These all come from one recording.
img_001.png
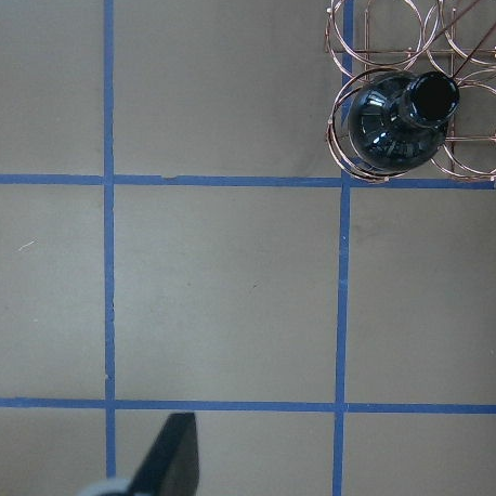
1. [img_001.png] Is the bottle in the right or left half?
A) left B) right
B
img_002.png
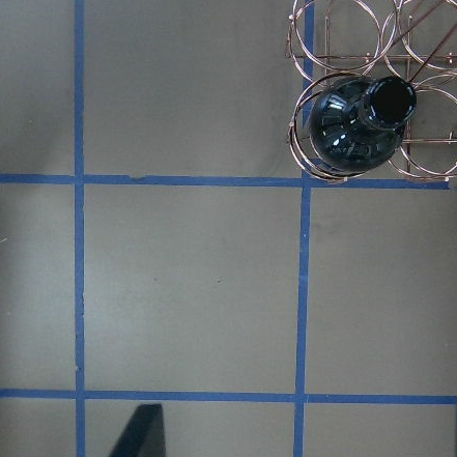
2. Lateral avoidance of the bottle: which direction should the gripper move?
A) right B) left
B
